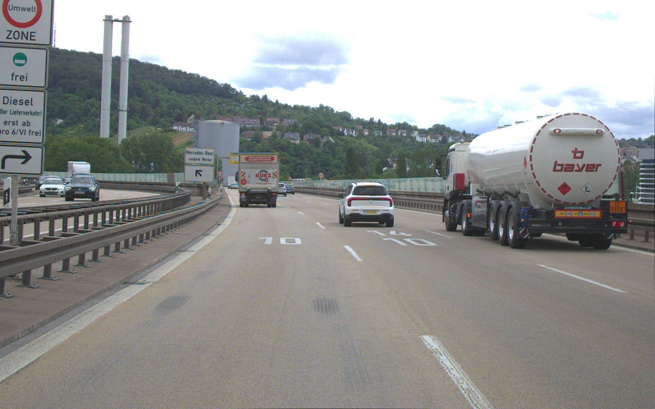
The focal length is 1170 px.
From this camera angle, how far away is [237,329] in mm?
12678

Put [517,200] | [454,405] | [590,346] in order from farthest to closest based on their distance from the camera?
[517,200] → [590,346] → [454,405]

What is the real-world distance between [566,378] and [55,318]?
5.92 m

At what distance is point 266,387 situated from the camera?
357 inches

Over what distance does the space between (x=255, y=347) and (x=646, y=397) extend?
3.93 metres

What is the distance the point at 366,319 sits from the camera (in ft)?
45.2

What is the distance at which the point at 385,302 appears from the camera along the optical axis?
15.8m

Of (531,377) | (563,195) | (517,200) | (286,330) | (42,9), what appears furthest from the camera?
(517,200)

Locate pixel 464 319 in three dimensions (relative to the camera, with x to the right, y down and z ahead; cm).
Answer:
(165, 140, 1384)

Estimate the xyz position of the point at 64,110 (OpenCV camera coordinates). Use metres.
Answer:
(-3.58, -1.23, 16.05)

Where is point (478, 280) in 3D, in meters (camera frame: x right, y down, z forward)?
(2.60, 1.35, 19.88)

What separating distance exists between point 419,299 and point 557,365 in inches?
233

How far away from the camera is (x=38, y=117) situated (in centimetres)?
1600

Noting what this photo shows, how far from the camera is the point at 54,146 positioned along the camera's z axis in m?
16.1

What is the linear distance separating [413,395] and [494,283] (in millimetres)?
10536

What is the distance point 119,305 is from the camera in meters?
14.9

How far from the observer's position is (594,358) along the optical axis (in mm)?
10845

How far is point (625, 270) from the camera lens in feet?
74.6

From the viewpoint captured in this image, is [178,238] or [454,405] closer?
[454,405]

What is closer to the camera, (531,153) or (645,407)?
(645,407)

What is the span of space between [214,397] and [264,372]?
1.30 metres

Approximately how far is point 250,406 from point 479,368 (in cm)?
263

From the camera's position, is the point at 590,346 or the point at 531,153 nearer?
the point at 590,346
